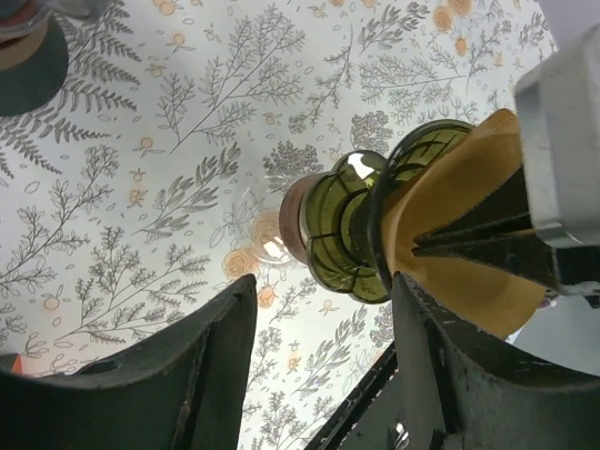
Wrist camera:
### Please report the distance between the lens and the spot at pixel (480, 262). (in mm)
191

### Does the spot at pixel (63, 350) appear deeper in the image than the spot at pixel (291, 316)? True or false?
false

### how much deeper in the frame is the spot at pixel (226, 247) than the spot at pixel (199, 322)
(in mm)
272

